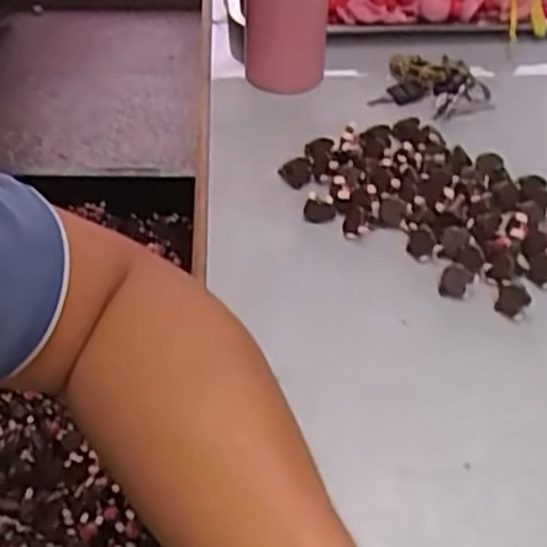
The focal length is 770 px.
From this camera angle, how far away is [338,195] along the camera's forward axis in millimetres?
522

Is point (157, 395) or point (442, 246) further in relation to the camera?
point (442, 246)

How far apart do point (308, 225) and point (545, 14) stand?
0.361 m

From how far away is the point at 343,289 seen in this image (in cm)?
50.4

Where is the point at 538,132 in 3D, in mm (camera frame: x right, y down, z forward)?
(217, -115, 612)

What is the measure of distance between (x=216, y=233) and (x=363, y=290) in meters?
0.125

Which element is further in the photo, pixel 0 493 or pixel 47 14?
pixel 47 14

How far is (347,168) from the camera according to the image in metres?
0.539

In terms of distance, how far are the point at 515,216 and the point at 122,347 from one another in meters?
0.274

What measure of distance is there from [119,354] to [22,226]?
3.10 inches

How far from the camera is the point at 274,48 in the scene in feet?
2.026

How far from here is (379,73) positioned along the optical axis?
67.5 centimetres

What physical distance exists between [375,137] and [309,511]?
314 millimetres

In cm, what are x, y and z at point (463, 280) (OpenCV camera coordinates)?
(11.8, 0.4, 47.5)

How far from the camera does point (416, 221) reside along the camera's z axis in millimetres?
509

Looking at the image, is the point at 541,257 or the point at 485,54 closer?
the point at 541,257

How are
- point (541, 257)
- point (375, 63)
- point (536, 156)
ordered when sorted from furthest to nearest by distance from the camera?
1. point (375, 63)
2. point (536, 156)
3. point (541, 257)

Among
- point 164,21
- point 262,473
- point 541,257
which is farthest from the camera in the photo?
point 164,21

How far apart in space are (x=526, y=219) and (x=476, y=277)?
0.197 feet

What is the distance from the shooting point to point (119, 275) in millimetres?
396

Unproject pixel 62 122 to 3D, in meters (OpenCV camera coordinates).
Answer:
(-0.513, -0.367, 1.850)

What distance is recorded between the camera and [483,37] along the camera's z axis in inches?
26.70

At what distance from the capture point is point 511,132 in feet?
2.013
